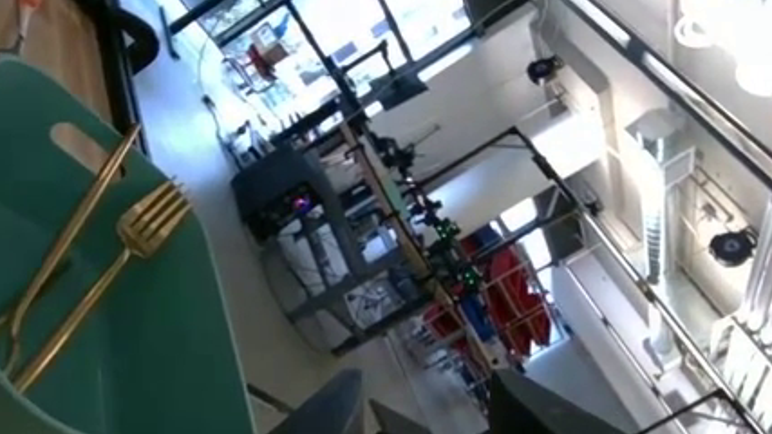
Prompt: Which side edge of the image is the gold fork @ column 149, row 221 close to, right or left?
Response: Left

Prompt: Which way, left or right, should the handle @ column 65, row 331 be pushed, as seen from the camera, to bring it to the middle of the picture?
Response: Right

